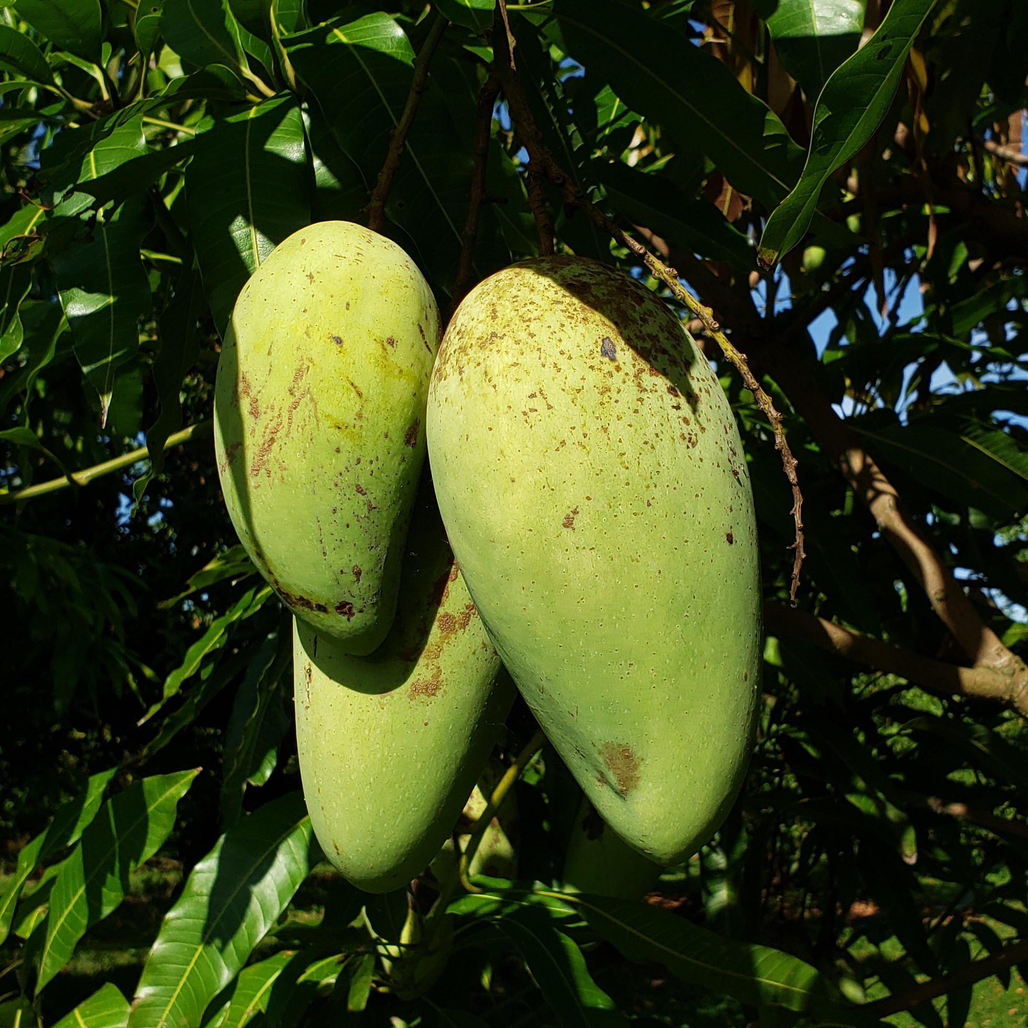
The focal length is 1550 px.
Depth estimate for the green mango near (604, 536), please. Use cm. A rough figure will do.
34 centimeters
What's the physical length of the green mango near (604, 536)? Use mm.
140 millimeters
